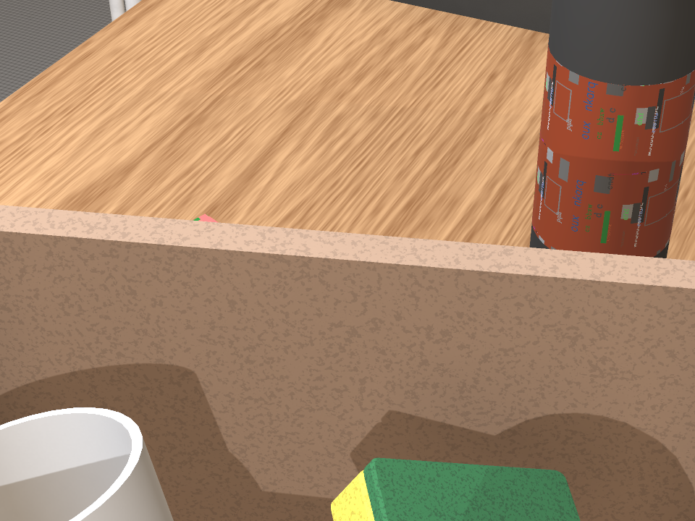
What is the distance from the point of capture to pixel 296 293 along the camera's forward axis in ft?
1.287

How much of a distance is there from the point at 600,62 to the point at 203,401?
0.278m

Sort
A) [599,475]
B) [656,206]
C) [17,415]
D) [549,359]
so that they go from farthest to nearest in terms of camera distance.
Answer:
[656,206], [17,415], [599,475], [549,359]

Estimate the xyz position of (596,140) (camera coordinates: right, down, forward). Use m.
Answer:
(0.124, -0.059, 0.623)

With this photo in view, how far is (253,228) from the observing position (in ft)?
1.294

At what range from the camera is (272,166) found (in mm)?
820

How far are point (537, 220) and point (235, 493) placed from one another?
291 millimetres

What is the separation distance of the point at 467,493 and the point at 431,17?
2.179 feet

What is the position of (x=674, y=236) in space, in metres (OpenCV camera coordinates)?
(0.196, -0.015, 0.754)

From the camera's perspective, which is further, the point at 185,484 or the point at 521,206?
the point at 521,206

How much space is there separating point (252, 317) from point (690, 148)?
50.7 centimetres

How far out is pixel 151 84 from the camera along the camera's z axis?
2.976ft

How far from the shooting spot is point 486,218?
2.531 feet

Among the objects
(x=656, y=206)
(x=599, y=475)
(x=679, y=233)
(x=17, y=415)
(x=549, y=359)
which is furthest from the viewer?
(x=679, y=233)

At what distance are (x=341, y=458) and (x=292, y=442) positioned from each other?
0.058ft

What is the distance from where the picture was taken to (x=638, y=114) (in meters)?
0.610

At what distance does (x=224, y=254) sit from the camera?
15.24 inches

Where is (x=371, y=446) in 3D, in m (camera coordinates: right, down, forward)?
(0.008, 0.064, 0.430)

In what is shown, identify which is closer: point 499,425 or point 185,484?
point 499,425

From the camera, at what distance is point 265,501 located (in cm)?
45.6

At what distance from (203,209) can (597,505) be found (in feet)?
1.348

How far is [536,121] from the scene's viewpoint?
85.8 cm
